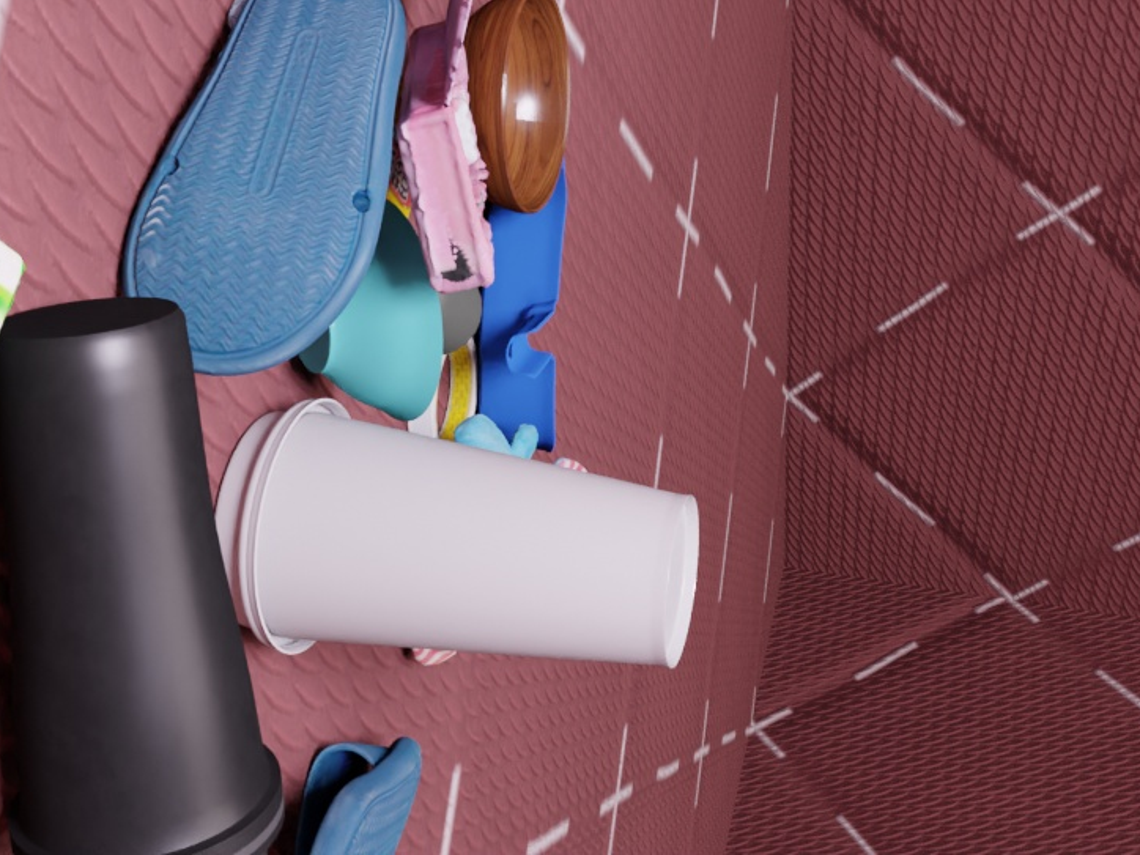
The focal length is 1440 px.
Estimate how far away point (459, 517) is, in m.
0.655
